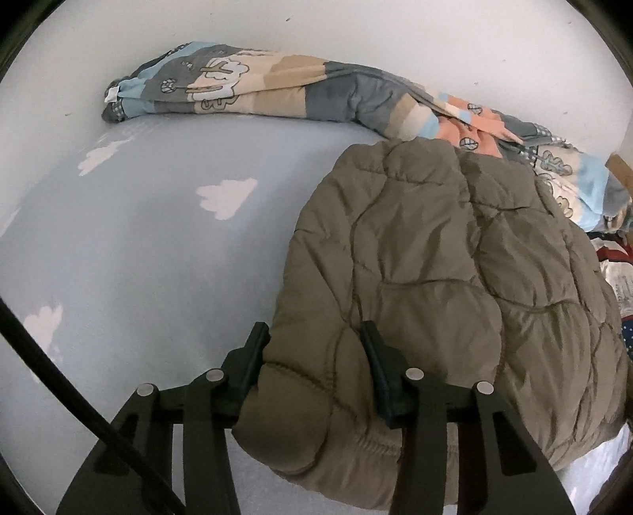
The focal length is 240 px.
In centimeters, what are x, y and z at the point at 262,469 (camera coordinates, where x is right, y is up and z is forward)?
(-3.6, -14.0, 12.2)

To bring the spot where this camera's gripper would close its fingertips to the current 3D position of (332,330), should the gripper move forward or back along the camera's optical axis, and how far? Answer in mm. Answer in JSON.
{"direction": "back", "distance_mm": 24}

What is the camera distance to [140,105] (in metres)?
0.412

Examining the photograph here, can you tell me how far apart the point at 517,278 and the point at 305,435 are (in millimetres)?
154

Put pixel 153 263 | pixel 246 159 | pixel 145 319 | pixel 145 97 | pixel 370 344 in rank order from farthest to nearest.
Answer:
1. pixel 145 97
2. pixel 246 159
3. pixel 153 263
4. pixel 145 319
5. pixel 370 344

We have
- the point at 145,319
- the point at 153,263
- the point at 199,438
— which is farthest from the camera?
the point at 153,263

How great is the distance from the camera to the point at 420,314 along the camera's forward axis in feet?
0.389

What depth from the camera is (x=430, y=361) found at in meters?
0.103

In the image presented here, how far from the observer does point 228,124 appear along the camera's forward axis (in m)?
0.421

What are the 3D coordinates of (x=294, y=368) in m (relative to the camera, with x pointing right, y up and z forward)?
(-0.007, -0.040, 0.088)

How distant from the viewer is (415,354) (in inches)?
4.27

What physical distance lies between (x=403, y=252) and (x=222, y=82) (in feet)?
1.790

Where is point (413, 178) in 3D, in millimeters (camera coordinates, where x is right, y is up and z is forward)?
(82, 72, 179)

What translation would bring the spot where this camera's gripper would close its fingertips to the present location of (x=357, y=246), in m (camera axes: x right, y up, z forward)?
(0.028, 0.047, 0.022)

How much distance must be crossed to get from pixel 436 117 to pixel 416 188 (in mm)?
359

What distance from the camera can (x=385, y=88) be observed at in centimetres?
37.5

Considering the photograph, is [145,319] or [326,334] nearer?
[326,334]

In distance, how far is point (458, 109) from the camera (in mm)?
393

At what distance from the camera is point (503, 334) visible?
11.1cm

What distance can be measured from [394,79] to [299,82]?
0.651 ft

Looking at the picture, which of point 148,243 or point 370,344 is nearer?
point 370,344

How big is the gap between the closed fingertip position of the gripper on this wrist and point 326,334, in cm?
2.8

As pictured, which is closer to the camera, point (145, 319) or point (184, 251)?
point (145, 319)

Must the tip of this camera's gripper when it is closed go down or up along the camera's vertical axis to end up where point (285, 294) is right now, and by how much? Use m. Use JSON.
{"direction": "up", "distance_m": 0.020}

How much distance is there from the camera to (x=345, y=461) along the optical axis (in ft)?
0.238

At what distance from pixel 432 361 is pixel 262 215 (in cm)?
22.8

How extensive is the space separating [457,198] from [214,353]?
231 mm
